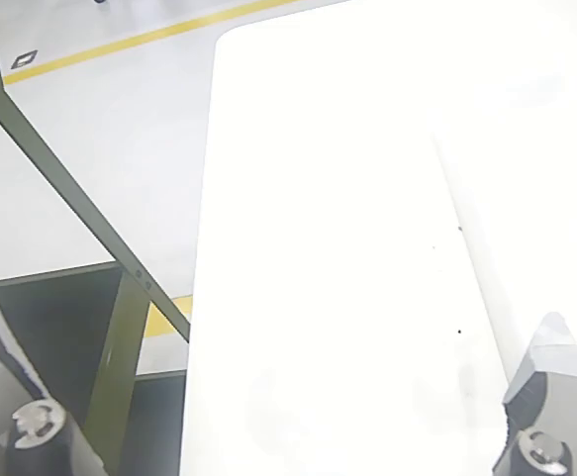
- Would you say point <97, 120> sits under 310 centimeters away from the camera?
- yes
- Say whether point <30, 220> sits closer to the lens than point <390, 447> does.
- no
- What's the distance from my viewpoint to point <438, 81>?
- 45.4 centimeters
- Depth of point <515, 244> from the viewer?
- 31.9 centimeters
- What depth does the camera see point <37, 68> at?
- 242.2 centimeters
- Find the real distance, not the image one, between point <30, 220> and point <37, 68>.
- 115.1 centimeters
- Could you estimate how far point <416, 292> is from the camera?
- 32.3 centimeters
